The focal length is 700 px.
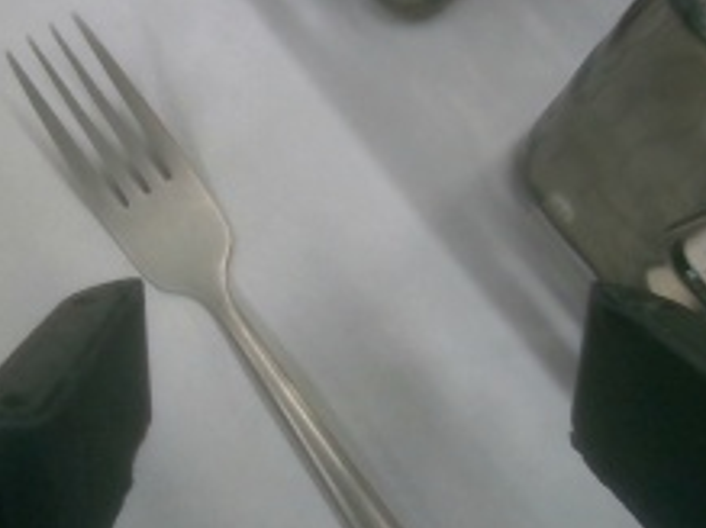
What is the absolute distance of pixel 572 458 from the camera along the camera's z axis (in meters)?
0.160

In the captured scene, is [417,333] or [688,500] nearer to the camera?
[688,500]

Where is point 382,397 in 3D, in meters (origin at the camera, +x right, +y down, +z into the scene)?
(0.006, 0.030, 0.159)

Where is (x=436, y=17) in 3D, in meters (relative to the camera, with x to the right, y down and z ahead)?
(0.020, -0.061, 0.175)

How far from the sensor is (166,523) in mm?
150

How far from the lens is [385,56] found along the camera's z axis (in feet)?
0.567

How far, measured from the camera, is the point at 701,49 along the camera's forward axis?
96mm

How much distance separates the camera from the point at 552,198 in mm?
157

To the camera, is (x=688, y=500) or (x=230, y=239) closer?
(x=688, y=500)

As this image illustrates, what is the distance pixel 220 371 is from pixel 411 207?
5.8 cm

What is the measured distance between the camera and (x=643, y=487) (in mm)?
88

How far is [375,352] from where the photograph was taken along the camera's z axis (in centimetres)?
16.1

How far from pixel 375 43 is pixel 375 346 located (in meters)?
0.074

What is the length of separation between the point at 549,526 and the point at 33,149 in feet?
0.483

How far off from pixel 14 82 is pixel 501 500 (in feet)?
0.494

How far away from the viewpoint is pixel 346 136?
6.64 inches

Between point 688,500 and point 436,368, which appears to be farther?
point 436,368

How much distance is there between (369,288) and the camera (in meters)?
0.163

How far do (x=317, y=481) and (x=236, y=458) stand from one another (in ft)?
0.061

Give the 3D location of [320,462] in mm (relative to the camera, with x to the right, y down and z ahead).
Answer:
(-7, 44, 155)
